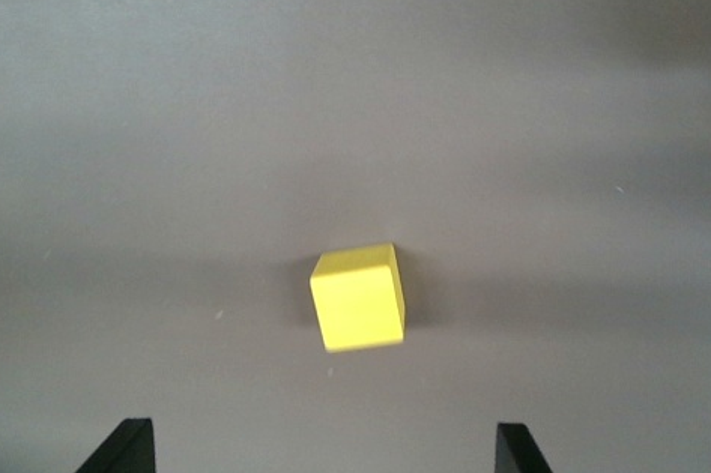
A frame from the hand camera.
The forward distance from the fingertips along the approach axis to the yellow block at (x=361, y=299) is 19 cm.
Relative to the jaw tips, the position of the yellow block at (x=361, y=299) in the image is higher.
